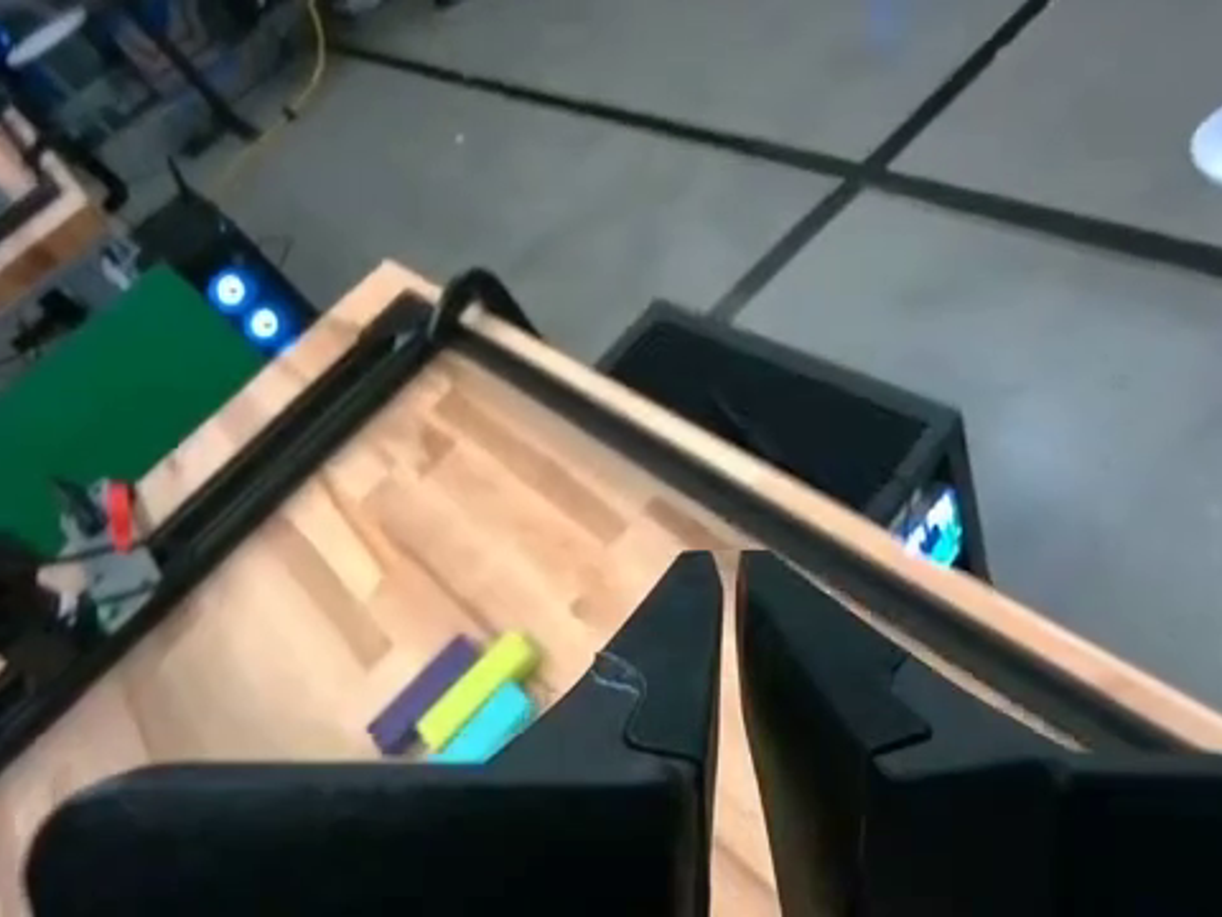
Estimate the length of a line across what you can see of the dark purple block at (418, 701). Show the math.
Physical size: about 7.5 cm
Endpoints: (379, 745), (472, 644)
Size in pixels = sqrt((472 - 379)^2 + (745 - 644)^2) = 137 px
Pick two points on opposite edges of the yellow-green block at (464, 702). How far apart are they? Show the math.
Physical size: about 7.7 cm
Endpoints: (426, 741), (527, 641)
Size in pixels = sqrt((527 - 426)^2 + (741 - 641)^2) = 142 px
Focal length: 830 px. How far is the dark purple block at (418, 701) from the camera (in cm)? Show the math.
Distance from the camera = focal length * physical size / size in pixels = 830 * 7.5 / 137 = 45.4 cm
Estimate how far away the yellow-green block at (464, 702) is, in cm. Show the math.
Distance from the camera = focal length * physical size / size in pixels = 830 * 7.7 / 142 = 45.0 cm
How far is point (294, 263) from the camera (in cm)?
291.3
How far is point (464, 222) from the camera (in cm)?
260.9
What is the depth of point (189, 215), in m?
1.987
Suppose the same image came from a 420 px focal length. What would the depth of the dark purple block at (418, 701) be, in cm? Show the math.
Distance from the camera = focal length * physical size / size in pixels = 420 * 7.5 / 137 = 23.0 cm
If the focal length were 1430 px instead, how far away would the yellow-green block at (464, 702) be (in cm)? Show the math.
Distance from the camera = focal length * physical size / size in pixels = 1430 * 7.7 / 142 = 77.5 cm
